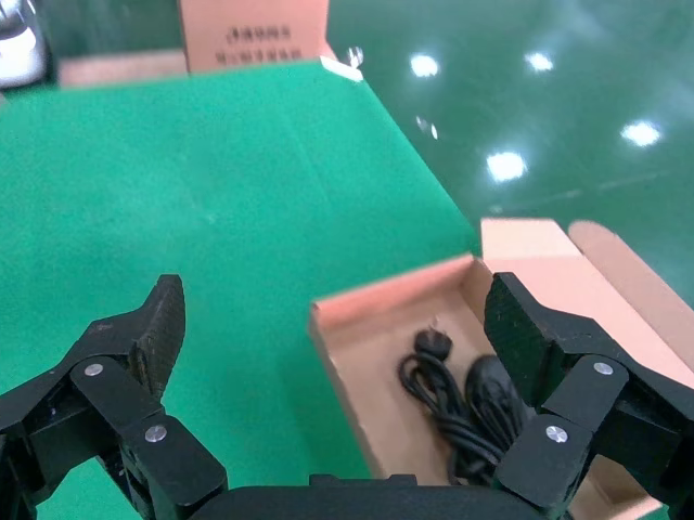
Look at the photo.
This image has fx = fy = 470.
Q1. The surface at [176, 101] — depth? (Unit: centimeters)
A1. 66.3

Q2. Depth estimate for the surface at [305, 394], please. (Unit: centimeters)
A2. 41.2

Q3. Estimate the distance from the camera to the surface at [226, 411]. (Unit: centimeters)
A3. 39.2

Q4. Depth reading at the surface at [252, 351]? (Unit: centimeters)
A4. 43.1

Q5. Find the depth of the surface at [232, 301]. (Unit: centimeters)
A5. 46.3

